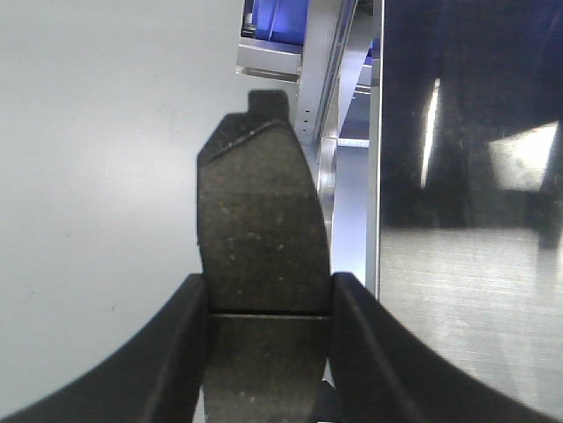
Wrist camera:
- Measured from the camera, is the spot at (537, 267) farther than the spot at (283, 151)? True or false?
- true
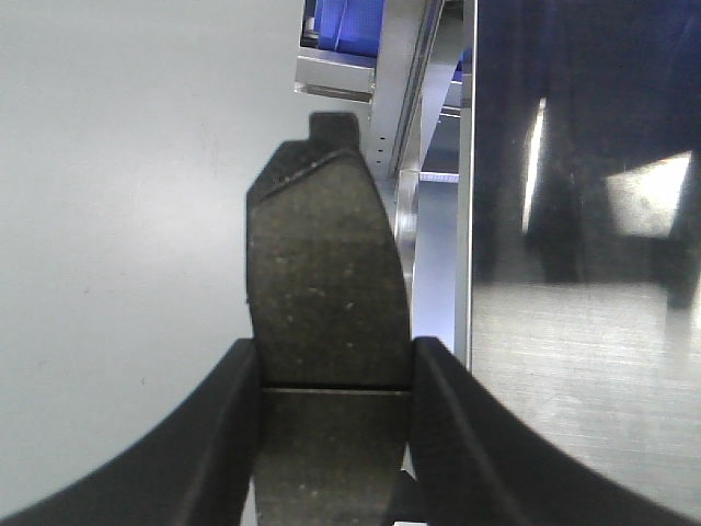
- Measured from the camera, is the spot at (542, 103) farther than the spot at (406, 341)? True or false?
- true
